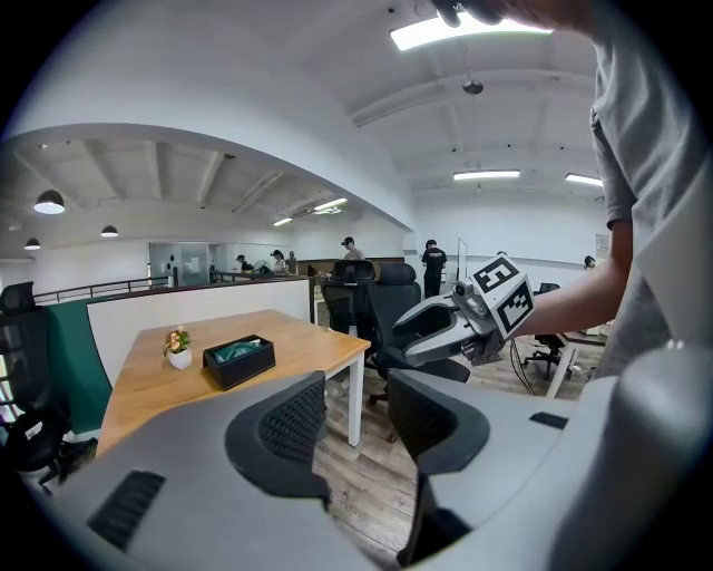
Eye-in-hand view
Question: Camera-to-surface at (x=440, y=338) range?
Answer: I'd estimate 19.5 cm.

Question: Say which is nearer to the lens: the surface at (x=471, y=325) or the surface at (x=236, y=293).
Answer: Closer: the surface at (x=471, y=325)

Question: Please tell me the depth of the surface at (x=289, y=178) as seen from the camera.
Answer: That's 386.5 cm.

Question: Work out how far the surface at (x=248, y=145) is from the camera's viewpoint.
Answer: I'd say 105.9 cm.

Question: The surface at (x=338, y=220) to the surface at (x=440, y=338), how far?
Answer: They're about 595.5 cm apart.

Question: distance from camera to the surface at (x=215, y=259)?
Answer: About 475.7 cm from the camera.

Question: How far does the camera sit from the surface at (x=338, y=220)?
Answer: I'd estimate 559.9 cm.

